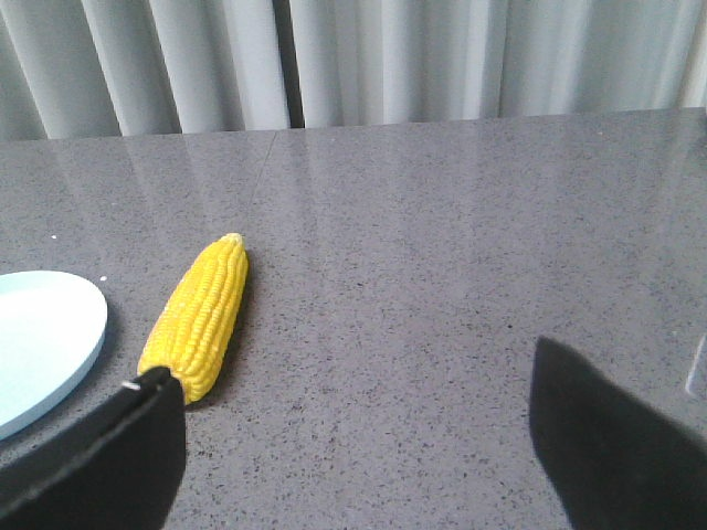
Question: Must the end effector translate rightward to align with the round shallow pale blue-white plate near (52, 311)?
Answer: no

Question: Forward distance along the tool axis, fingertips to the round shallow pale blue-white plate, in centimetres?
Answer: 30.1 cm

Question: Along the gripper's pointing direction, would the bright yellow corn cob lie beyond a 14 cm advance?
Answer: yes

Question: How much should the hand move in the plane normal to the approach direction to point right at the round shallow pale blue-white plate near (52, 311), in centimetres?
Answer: 24.7 cm left; 13.1 cm down

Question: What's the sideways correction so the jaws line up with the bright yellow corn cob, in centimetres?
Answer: 10.9 cm left

